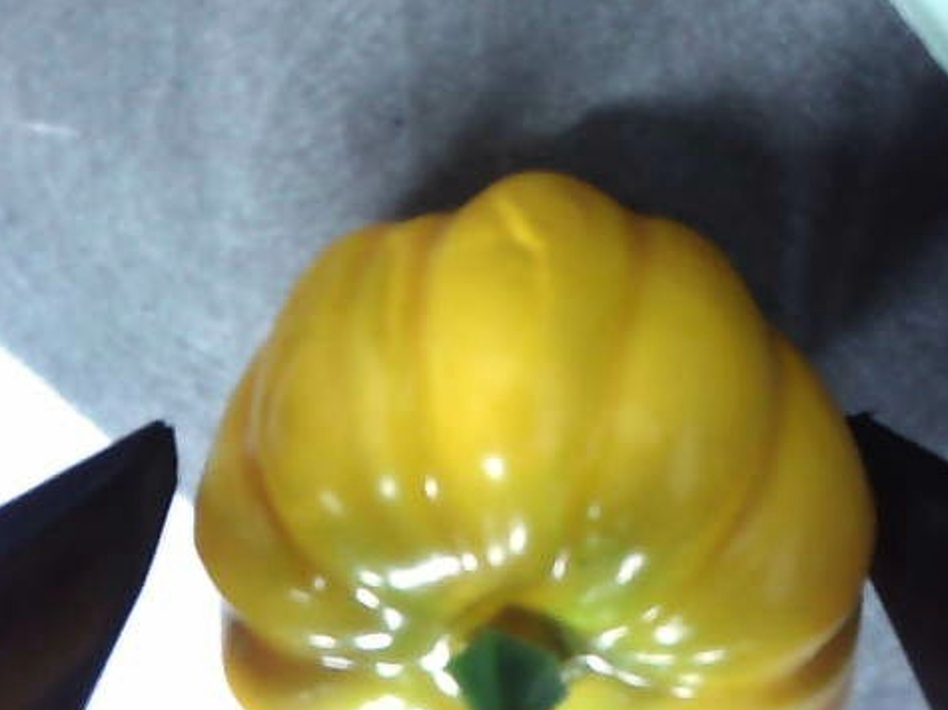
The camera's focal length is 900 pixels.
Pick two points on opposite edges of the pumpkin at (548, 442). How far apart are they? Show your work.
Actual size ≈ 7.1 cm
Endpoints: (216, 442), (851, 442)
Size in pixels = 851 − 216 = 635 px
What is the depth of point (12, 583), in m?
0.088
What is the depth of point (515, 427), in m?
0.086
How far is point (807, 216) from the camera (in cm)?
12.4
